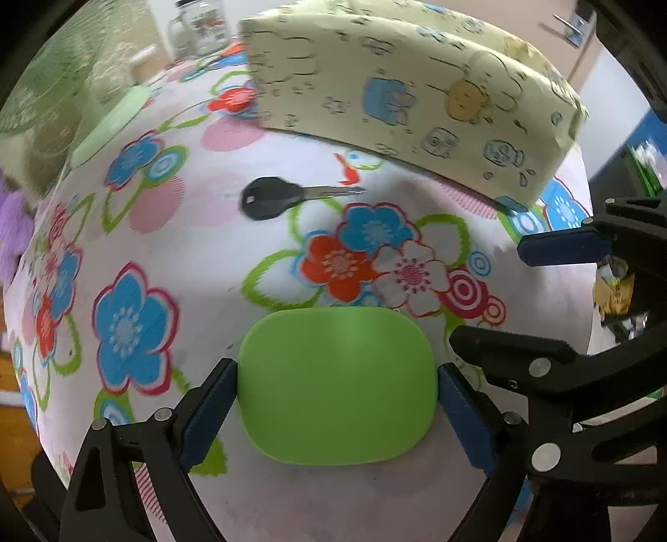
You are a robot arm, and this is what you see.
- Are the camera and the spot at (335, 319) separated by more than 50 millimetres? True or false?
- true
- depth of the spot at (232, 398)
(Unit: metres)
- about 0.099 metres
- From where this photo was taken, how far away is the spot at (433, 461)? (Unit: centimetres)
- about 10.2 centimetres
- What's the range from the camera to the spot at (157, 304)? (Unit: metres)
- about 0.126 metres
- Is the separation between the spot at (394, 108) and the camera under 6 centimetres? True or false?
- false
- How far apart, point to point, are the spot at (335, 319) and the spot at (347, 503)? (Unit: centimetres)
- about 9.6 centimetres
